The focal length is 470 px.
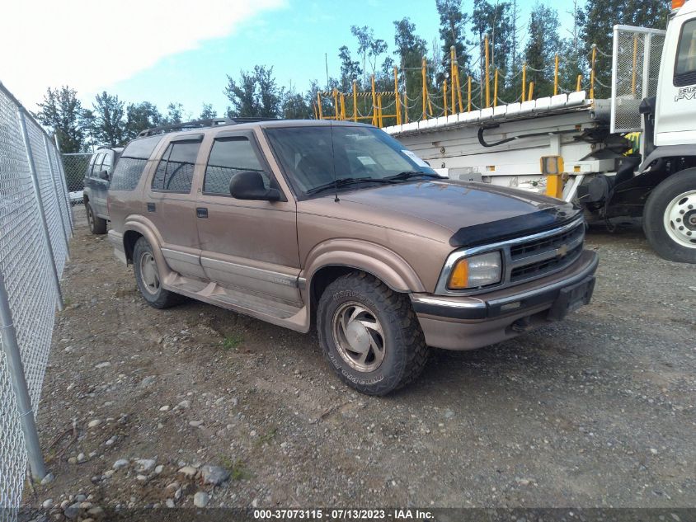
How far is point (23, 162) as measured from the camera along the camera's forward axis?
16.2ft

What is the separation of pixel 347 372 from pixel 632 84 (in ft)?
20.7

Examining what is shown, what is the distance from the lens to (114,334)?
15.3ft

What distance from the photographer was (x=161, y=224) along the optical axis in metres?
4.71

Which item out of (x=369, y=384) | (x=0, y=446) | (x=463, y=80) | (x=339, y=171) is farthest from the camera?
(x=463, y=80)

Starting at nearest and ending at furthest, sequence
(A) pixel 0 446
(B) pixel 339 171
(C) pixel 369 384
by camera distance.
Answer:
(A) pixel 0 446, (C) pixel 369 384, (B) pixel 339 171

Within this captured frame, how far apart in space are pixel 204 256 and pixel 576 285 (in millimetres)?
2988

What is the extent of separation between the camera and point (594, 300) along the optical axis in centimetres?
474

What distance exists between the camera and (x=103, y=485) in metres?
2.46

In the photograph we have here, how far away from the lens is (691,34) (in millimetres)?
5461

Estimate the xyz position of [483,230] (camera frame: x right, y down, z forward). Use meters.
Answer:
(0.77, -0.17, 2.65)

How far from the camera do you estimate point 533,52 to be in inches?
1291

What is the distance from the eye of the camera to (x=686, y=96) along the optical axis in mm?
5543

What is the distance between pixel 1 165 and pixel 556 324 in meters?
4.63

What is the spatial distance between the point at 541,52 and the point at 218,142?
35.6 m

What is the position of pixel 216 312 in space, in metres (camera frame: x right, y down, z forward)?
(-1.44, 0.57, 5.09)

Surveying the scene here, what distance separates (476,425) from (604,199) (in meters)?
5.39

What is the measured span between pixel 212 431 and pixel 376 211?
67.1 inches

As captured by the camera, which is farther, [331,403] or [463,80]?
[463,80]

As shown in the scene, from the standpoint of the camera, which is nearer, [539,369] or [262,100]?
[539,369]

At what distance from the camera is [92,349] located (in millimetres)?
4306

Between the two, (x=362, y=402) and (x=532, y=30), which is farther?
(x=532, y=30)

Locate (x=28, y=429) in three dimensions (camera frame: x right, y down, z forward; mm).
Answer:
(-1719, 905, 2508)
